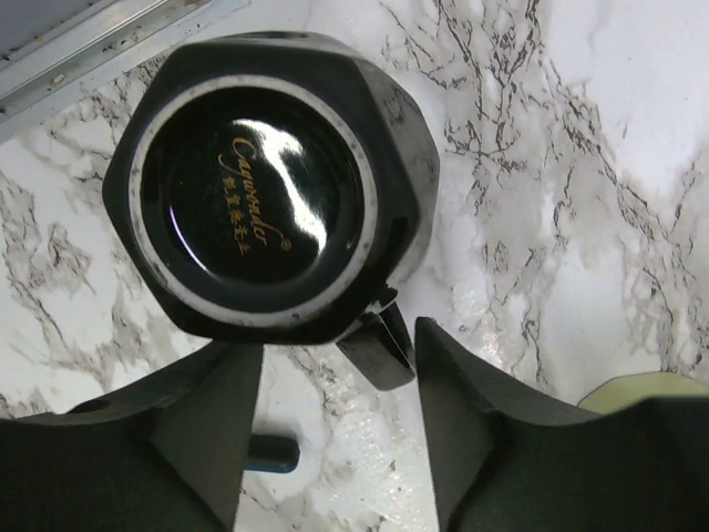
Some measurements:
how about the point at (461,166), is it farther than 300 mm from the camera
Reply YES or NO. NO
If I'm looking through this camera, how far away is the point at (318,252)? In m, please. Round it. 0.08 m
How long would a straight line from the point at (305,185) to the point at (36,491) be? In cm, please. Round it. 6 cm
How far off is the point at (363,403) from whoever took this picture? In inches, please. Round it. 8 in
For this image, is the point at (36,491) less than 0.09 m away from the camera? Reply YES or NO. YES
